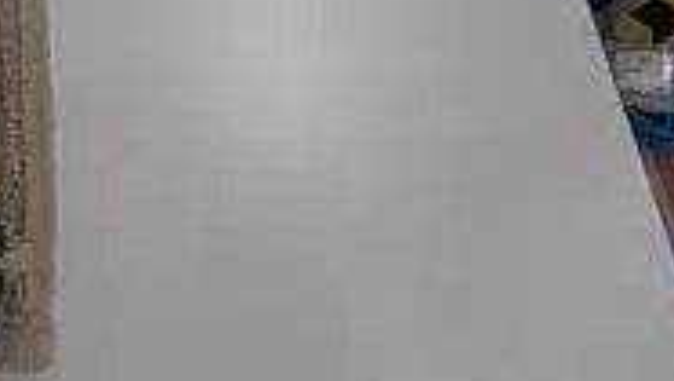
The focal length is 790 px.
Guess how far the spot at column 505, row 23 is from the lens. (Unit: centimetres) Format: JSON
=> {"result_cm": 42.8}
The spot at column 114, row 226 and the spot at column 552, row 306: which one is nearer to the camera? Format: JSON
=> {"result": "spot at column 114, row 226"}
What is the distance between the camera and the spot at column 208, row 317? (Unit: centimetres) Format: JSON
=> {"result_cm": 25.1}
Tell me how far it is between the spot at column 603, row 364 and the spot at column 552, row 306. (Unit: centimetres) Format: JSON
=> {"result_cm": 3.5}
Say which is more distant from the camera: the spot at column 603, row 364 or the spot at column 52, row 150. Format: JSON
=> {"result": "spot at column 603, row 364"}
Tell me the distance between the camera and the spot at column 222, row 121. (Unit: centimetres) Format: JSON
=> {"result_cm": 29.0}
